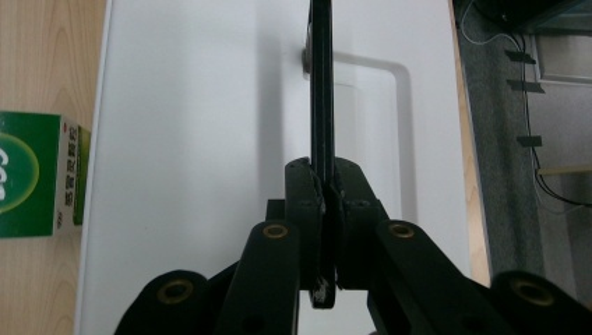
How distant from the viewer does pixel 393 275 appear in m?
0.064

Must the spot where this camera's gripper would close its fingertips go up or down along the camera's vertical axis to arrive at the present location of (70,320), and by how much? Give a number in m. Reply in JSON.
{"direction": "down", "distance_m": 0.124}

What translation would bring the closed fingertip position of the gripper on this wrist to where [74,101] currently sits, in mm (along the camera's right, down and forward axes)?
(-214, -71, 168)

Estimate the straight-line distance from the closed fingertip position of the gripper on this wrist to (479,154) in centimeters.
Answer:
131.6

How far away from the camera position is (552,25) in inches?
53.12

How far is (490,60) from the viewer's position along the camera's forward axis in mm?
1276

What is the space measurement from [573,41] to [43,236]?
2.065m

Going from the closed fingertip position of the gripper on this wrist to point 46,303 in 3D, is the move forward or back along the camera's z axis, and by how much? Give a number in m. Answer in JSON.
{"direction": "forward", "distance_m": 0.145}

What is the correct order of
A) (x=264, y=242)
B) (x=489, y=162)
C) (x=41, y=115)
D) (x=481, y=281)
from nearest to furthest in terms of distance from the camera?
(x=264, y=242) < (x=41, y=115) < (x=481, y=281) < (x=489, y=162)

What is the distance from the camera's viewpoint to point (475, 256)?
38.6 centimetres

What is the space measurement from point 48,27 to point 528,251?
1.592m

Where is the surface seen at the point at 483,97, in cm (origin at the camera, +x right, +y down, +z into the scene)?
(78.1, -29.4, 124.2)

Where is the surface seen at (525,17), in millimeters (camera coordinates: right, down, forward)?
(989, -646, 1287)

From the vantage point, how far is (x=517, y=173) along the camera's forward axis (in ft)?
4.110

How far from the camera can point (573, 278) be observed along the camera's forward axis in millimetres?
1285

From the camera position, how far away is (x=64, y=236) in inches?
10.50

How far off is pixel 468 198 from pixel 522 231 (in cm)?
111.9

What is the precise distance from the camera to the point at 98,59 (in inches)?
11.41

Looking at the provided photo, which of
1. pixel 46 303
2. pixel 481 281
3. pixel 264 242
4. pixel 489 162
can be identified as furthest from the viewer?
pixel 489 162

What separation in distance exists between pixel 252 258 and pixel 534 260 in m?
1.576

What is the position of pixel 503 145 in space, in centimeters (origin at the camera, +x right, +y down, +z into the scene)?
(86.5, -9.3, 124.7)

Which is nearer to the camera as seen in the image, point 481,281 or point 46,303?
point 46,303

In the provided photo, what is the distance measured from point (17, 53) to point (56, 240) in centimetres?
17.2

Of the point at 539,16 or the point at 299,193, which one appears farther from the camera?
the point at 539,16

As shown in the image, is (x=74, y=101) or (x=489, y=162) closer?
(x=74, y=101)

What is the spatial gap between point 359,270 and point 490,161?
137.7 centimetres

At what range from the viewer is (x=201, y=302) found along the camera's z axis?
5.5 cm
